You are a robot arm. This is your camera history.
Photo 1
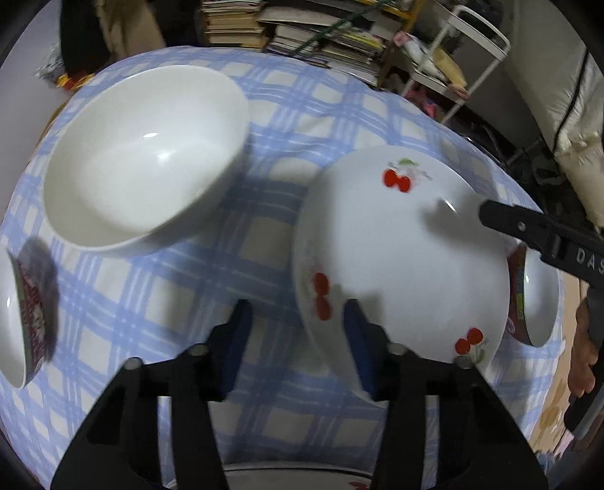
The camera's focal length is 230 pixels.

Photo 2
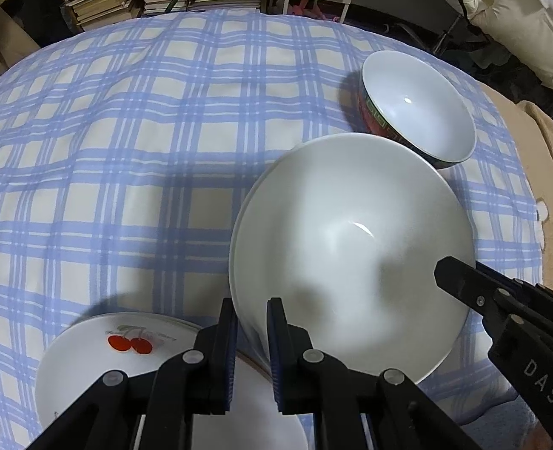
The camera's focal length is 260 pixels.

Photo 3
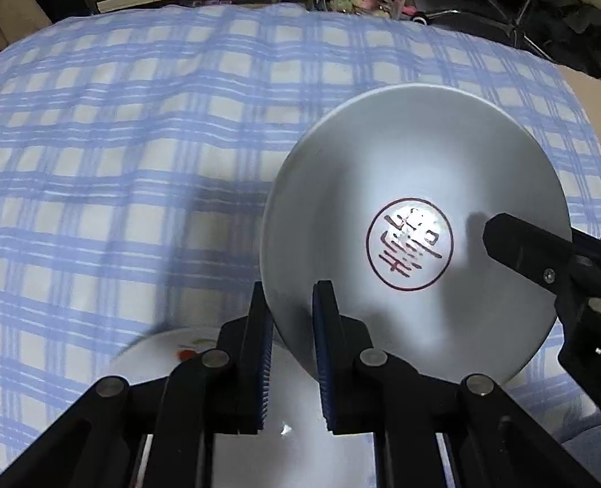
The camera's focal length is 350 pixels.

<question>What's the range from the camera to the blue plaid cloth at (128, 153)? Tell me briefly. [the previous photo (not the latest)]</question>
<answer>16.8 cm, roughly.</answer>
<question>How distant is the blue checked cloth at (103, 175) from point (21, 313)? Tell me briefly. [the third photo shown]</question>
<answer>Straight line: 14.3 cm.</answer>
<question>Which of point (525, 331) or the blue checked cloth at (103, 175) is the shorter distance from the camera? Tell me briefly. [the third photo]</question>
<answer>It's point (525, 331).</answer>
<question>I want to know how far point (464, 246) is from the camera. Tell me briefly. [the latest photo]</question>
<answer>About 14.6 cm from the camera.</answer>
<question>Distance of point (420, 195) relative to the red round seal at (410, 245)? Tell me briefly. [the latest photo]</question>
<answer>approx 2.3 cm</answer>
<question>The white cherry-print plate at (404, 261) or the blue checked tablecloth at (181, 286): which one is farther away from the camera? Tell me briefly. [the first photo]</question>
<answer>The white cherry-print plate sits farther back.</answer>
